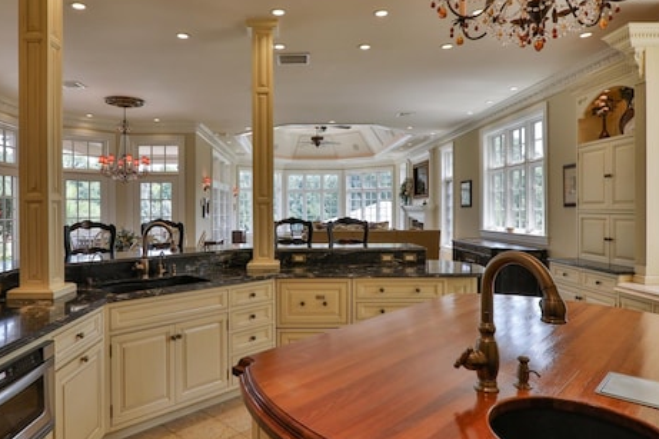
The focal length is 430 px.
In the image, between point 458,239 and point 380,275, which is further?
point 458,239

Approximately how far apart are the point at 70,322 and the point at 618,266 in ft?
15.6

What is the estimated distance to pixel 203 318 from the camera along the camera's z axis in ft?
9.34

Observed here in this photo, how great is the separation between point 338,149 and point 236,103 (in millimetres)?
7600

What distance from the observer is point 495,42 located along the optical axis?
426 centimetres

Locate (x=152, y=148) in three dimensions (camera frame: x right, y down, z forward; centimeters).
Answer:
(-345, -139, 802)

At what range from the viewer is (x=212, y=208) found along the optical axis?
31.3 ft

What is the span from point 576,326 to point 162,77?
16.4ft

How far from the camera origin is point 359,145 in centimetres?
1356

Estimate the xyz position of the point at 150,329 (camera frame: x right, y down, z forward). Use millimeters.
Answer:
(-1097, 670, 2560)

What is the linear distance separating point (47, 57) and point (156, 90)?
3581 mm

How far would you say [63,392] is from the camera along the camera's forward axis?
1.94 m

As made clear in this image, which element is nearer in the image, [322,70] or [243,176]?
[322,70]

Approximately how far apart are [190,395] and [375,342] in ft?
6.09

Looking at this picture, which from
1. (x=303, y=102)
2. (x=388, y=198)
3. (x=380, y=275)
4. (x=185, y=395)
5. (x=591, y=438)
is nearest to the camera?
(x=591, y=438)

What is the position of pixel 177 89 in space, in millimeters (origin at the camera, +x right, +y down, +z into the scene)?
(-2074, -1772, 5644)

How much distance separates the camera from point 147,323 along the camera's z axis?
2.55 meters

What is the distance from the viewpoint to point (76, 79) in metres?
5.07

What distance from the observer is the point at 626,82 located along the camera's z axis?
14.8ft

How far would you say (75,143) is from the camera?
24.5 feet

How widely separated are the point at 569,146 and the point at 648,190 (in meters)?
1.72

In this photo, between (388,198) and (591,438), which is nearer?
(591,438)

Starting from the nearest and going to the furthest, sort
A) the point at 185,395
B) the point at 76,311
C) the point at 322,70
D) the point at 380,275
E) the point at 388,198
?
the point at 76,311 → the point at 185,395 → the point at 380,275 → the point at 322,70 → the point at 388,198
